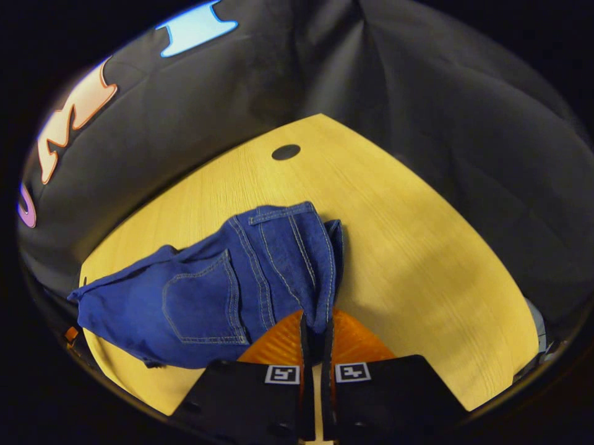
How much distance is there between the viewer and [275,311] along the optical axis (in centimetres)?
17.0

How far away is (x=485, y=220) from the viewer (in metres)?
0.364

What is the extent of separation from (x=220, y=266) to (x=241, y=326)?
81 mm

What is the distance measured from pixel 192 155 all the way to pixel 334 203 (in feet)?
1.204

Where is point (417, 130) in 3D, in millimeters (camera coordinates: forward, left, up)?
(452, -349, 320)

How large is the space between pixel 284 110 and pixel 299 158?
202 millimetres

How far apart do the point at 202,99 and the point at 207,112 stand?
0.129 feet

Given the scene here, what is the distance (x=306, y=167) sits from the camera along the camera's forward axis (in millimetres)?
314

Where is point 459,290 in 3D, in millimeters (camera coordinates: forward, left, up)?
(139, -163, -78)

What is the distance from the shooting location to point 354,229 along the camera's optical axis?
8.68 inches

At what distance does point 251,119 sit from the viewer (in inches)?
15.72

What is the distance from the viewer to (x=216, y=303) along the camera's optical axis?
0.188 metres

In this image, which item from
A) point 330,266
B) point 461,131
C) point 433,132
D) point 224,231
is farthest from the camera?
point 433,132

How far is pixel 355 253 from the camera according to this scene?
0.202 meters

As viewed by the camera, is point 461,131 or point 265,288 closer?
point 265,288

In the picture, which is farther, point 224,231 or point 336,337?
point 224,231

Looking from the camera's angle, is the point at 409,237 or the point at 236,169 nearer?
the point at 409,237

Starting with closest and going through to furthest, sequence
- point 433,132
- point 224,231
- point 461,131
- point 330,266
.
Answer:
point 330,266 → point 224,231 → point 461,131 → point 433,132

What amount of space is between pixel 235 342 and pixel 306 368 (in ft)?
0.408

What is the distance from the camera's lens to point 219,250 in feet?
0.723

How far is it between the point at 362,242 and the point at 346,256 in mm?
26

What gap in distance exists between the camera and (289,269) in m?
0.179

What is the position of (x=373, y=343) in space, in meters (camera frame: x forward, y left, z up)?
(0.085, -0.040, -0.076)
